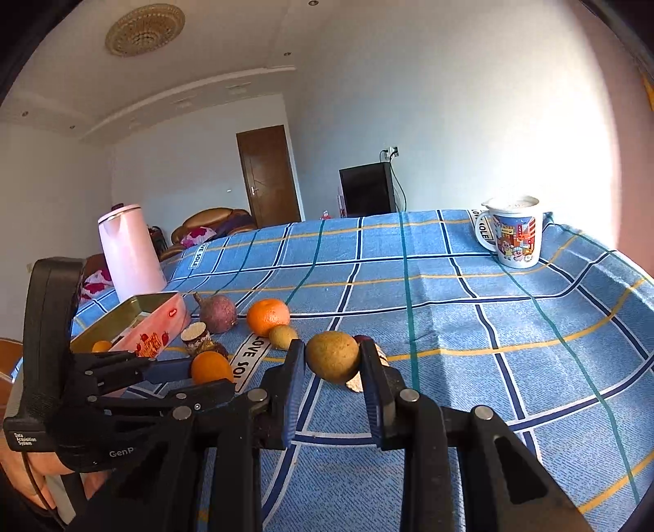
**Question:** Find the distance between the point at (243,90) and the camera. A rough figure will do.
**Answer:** roughly 3.1 m

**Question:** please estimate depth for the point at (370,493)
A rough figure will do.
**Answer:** roughly 0.1 m

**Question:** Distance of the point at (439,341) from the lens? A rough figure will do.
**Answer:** roughly 0.2 m

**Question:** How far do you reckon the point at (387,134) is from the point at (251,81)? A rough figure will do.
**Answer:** roughly 2.9 m

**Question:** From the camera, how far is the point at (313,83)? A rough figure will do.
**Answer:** roughly 2.4 m

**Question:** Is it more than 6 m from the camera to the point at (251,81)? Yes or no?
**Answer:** no

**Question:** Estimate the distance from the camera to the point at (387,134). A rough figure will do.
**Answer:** roughly 1.6 m

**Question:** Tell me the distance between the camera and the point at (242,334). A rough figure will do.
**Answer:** roughly 0.3 m

